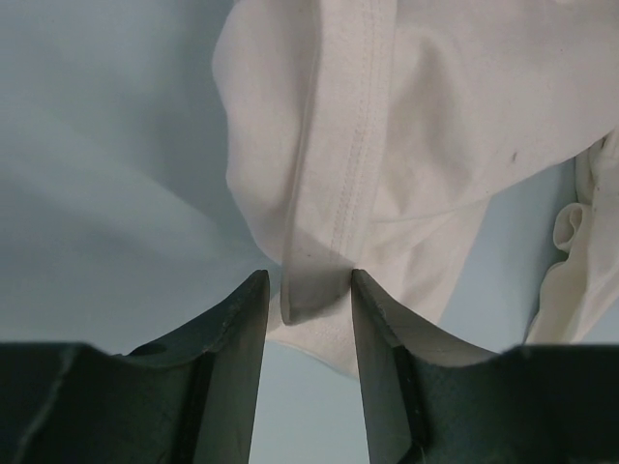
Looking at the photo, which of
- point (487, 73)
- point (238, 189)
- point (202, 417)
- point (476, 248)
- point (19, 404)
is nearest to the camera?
point (19, 404)

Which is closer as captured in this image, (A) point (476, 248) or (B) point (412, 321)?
(B) point (412, 321)

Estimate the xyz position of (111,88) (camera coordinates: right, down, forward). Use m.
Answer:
(-0.073, -0.053, 0.136)

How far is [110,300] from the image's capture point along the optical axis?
0.154 meters

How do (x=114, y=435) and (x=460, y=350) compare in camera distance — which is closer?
(x=114, y=435)

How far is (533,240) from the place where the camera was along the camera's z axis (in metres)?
0.259

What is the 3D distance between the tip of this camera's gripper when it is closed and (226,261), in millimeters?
42

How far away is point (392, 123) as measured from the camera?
148 millimetres

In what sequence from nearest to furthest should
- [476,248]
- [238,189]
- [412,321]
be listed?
[412,321] < [238,189] < [476,248]

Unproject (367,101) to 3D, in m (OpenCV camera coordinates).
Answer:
(0.016, -0.040, 0.113)

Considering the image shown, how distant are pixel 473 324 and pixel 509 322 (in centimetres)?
3.7

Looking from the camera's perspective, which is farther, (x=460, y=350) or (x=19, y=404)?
(x=460, y=350)

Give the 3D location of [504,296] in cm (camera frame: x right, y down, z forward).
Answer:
(13.3, 4.2, 26.1)

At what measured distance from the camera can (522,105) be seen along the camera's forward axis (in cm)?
16.7

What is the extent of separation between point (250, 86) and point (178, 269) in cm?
8.6

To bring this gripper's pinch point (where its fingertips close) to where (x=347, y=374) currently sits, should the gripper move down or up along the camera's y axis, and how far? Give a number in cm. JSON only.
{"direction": "down", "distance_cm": 6.2}

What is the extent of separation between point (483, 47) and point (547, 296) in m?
0.201

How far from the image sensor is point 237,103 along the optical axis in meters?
0.113

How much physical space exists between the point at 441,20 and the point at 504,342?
23.0cm

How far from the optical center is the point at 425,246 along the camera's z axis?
0.200 m

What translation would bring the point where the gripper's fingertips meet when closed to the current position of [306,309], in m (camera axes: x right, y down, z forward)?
(-0.001, 0.011, -0.003)

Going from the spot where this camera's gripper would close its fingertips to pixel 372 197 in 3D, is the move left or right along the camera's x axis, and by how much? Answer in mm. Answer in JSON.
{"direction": "right", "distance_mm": 22}

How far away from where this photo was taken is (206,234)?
0.163 meters

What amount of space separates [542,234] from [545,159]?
91 millimetres

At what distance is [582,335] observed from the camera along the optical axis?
281 mm

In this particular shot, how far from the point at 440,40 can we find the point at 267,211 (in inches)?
3.31

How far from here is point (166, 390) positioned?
0.049 metres
